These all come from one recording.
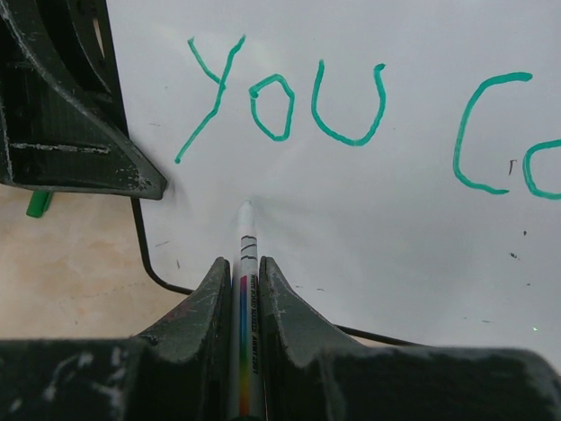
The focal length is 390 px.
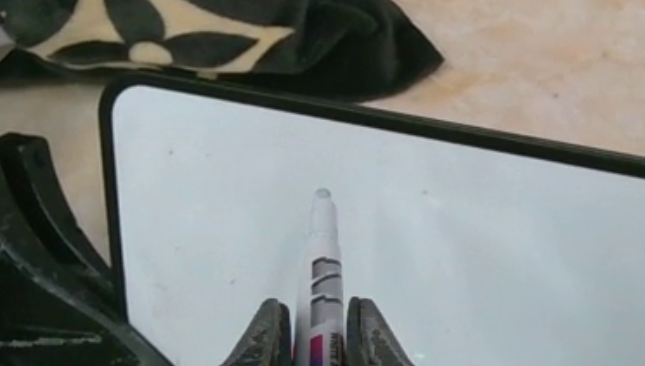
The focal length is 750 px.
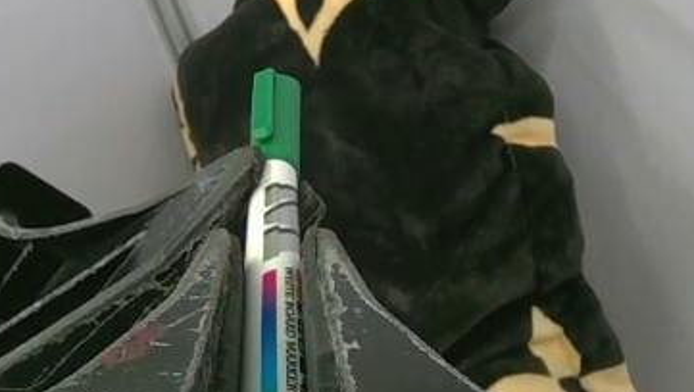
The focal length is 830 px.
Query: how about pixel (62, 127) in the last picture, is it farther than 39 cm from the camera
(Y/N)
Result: Y.
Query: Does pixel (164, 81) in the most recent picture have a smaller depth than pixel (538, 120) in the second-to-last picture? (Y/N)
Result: N.
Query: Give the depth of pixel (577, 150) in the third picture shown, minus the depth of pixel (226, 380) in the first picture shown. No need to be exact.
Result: 66 cm.
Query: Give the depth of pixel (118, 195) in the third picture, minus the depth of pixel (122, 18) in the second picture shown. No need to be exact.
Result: 40 cm.
